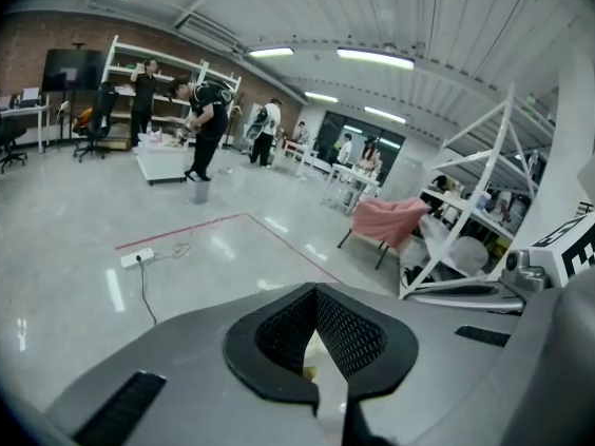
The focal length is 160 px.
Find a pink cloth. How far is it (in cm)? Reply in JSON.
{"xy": [389, 223], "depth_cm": 146.6}
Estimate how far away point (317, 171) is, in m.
5.506
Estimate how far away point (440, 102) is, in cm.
235.5
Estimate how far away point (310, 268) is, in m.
1.289
